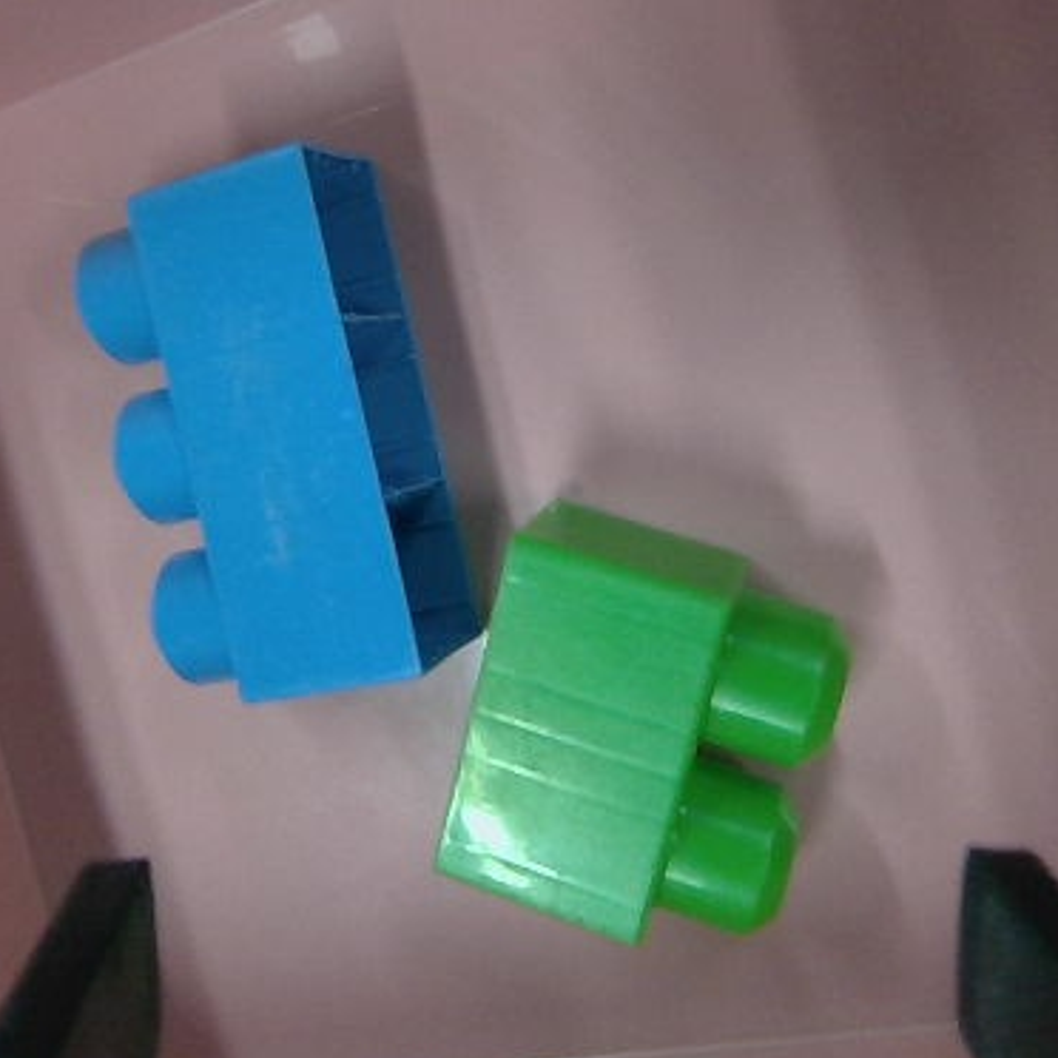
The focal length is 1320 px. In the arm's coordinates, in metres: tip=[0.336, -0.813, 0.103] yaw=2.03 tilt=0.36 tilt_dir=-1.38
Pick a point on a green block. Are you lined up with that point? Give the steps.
Green block: at (632, 655)
Spot straight below the gripper: (651, 747)
Gap right in the picture ≈ -0.003 m
Gap up in the picture ≈ 0.015 m
Picture right, in the arm's axes = (cos(yaw), sin(yaw)) = (cos(2.03), sin(2.03)) = (-0.443, 0.896)
Picture up, in the arm's axes = (-sin(yaw), cos(yaw)) = (-0.896, -0.443)
Move = gap right * picture right + gap up * picture up = -0.003 * (-0.443, 0.896) + 0.015 * (-0.896, -0.443) = (-0.012, -0.009) m
Target = tip + move = (0.336, -0.813) + (-0.012, -0.009) = (0.324, -0.822) m
Length of the move = sqrt((-0.012)^2 + (-0.009)^2) = 0.015 m
Lined up (within 0.02 m)? 0.015 < 0.02, so yes
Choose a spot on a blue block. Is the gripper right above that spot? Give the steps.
Blue block: at (285, 436)
Spot straight below the gripper: (651, 747)
Gap right in the picture ≈ -0.063 m
Gap up in the picture ≈ 0.051 m
Picture right, in the arm's axes = (cos(yaw), sin(yaw)) = (cos(2.03), sin(2.03)) = (-0.443, 0.896)
Picture up, in the arm's axes = (-sin(yaw), cos(yaw)) = (-0.896, -0.443)
Move = gap right * picture right + gap up * picture up = -0.063 * (-0.443, 0.896) + 0.051 * (-0.896, -0.443) = (-0.018, -0.079) m
Target = tip + move = (0.336, -0.813) + (-0.018, -0.079) = (0.318, -0.892) m
Length of the move = sqrt((-0.018)^2 + (-0.079)^2) = 0.081 m
Lined up (within 0.02 m)? 0.081 >= 0.02, so no
